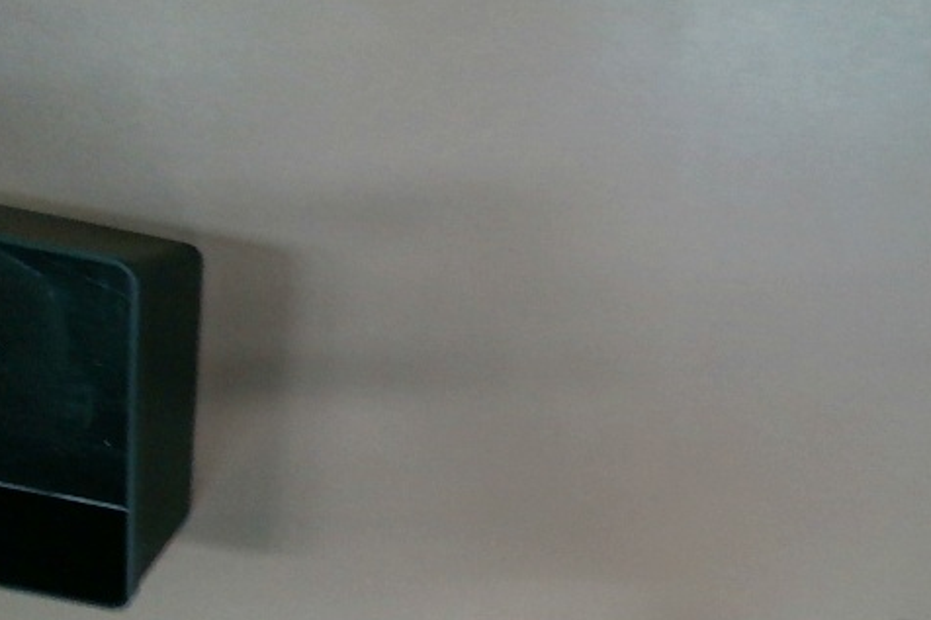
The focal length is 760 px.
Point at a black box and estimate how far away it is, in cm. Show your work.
Pixel: (55, 323)
Edges: (40, 592), (58, 218)
Apparent span = sqrt((58 - 40)**2 + (592 - 218)**2) = 374 px
Real span ~ 23.6 cm
Depth = focal length * real span / apparent span = 760 * 23.6 / 374 = 48.0 cm
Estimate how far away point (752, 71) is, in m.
0.468
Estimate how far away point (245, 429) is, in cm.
56.8
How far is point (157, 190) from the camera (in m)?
0.512
